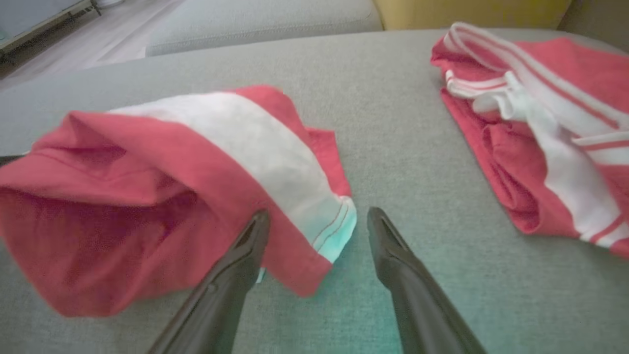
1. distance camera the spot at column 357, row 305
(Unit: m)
Approximately 0.129 m
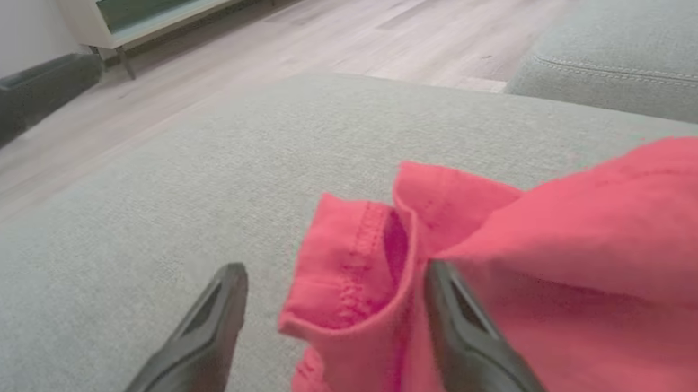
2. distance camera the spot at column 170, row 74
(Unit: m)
Approximately 1.921 m
